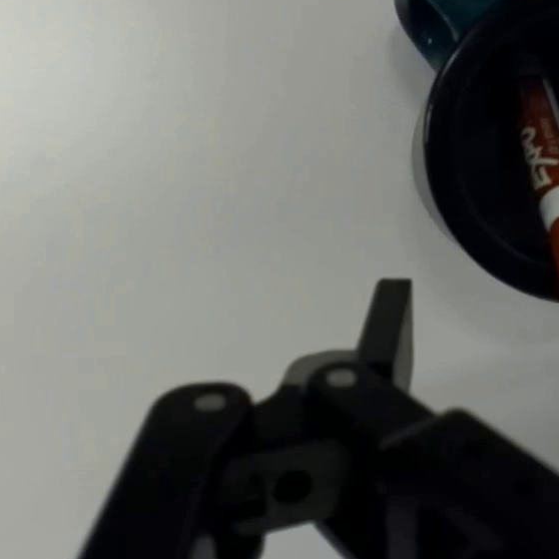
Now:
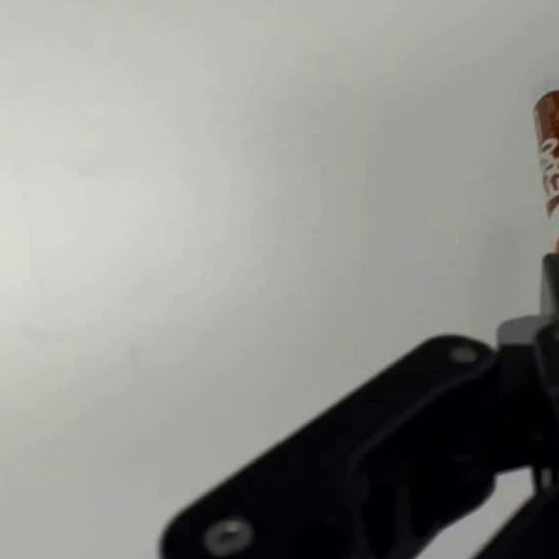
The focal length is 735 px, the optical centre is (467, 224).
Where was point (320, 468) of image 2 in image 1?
on the gripper
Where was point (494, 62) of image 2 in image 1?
[274, 4]
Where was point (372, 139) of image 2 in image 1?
[111, 98]
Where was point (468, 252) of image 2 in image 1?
[227, 241]
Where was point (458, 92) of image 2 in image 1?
[225, 41]
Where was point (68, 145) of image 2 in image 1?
out of view
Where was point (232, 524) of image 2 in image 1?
on the gripper
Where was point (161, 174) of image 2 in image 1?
out of view
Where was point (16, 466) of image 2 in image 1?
out of view
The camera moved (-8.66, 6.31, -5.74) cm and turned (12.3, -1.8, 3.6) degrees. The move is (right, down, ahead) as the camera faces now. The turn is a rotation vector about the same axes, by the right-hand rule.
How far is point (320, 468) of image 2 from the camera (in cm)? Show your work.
Match in image 1: it moves with the camera, so can't triangulate
Depth ≈ 9.4 cm
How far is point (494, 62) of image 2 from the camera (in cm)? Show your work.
Match in image 1: (274, 4)
Lens distortion: small
With the camera's turn undone = (274, 4) rotated by (-12.3, 1.8, -3.6) degrees = (297, 180)
Shift in x = 297 − 494 = -197 px
Pixels from centre = 297 − 467 = -170 px
Depth = (focal length × move right − pixels from centre × move ahead) / shift = (735 × (-8.66) − (-170) × (-5.74)) / (-197) = (-6365.1 − 975.8) / (-197) = -7340.9 / (-197) = 37.3 cm
